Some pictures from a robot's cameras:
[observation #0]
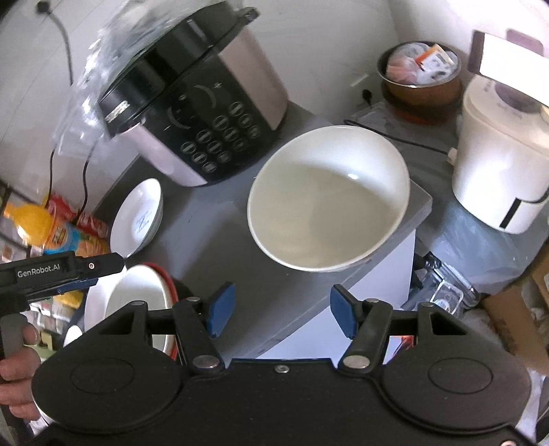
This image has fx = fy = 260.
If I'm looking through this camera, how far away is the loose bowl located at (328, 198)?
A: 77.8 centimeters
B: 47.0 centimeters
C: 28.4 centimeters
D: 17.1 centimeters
C
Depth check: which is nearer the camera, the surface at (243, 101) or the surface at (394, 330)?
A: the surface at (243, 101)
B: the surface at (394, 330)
B
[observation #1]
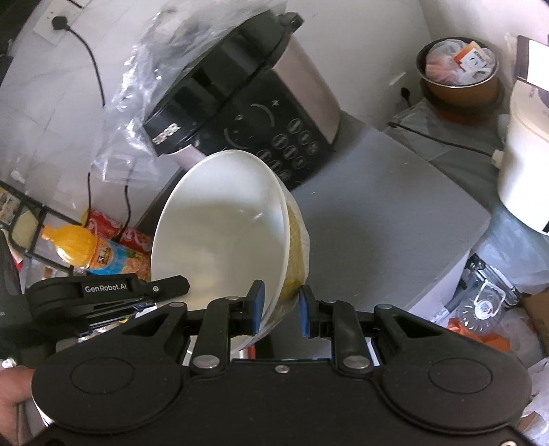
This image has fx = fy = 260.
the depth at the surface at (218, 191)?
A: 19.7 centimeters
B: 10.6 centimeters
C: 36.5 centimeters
A
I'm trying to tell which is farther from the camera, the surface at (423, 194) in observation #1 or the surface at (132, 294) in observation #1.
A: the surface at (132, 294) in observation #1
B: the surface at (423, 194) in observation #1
B
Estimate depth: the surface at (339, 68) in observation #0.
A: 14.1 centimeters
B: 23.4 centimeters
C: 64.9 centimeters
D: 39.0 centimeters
C
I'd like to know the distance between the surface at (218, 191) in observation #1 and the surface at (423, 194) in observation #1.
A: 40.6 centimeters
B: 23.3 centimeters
B
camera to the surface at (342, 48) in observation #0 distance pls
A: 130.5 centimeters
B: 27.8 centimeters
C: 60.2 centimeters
C
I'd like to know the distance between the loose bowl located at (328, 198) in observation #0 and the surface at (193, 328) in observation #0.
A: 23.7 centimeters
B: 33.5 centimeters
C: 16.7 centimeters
A
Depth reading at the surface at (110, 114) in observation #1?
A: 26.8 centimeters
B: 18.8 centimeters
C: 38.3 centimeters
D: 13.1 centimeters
A
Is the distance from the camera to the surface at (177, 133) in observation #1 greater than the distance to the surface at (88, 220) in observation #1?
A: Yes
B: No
B
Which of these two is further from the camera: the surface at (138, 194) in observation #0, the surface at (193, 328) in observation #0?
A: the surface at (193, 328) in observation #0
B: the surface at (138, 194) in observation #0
B
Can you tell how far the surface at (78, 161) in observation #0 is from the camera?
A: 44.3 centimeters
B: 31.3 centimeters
A
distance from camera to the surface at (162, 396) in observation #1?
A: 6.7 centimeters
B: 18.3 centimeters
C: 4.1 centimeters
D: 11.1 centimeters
C
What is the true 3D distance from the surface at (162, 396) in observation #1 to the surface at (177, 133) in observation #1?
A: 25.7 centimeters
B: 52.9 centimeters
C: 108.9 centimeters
A
